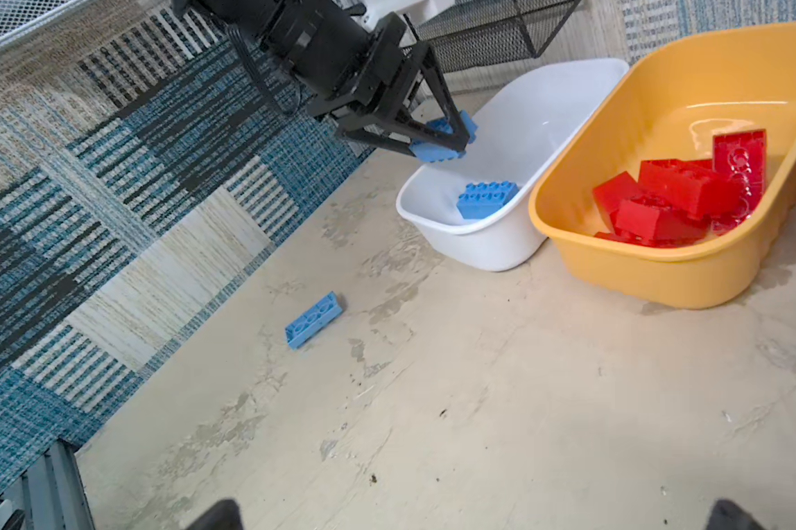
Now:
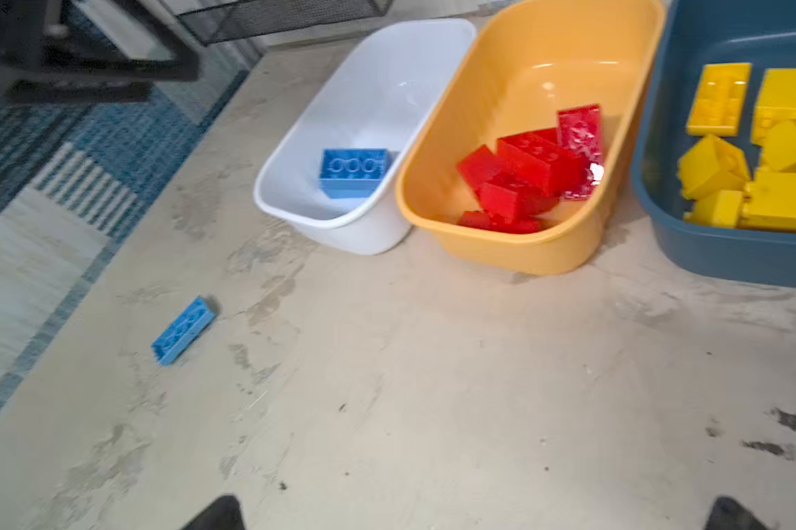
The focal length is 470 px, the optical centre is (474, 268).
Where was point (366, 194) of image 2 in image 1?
[499, 208]
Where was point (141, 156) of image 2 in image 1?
[309, 176]
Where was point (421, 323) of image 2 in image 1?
[535, 342]
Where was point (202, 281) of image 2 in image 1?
[336, 281]
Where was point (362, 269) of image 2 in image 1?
[482, 284]
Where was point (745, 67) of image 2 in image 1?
out of view
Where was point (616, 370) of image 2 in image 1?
[766, 423]
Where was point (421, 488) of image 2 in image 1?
[514, 511]
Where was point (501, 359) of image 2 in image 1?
[621, 391]
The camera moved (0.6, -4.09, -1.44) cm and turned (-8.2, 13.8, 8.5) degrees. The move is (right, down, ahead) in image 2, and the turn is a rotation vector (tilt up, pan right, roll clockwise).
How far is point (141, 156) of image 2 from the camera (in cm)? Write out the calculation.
In image 1: (309, 176)
Lens distortion: small
Without the rotation = (309, 176) rotated by (8.2, -13.8, -8.5) degrees = (137, 126)
Parallax in y = 126 - 156 = -30 px
Pixels from centre = 126 - 268 = -142 px
Depth = (focal length * move down - pixels from centre * move ahead) / parallax = (470 * (-4.09) - (-142) * (-1.44)) / (-30) = (-1922.3 - 204.48) / (-30) = -2126.78 / (-30) = 70.9 cm
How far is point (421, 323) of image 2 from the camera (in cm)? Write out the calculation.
In image 1: (535, 342)
Lens distortion: small
Without the rotation = (535, 342) rotated by (8.2, -13.8, -8.5) degrees = (427, 273)
Parallax in y = 273 - 323 = -50 px
Pixels from centre = 273 - 268 = 5 px
Depth = (focal length * move down - pixels from centre * move ahead) / parallax = (470 * (-4.09) - 5 * (-1.44)) / (-50) = (-1922.3 - (-7.2)) / (-50) = -1915.1 / (-50) = 38.3 cm
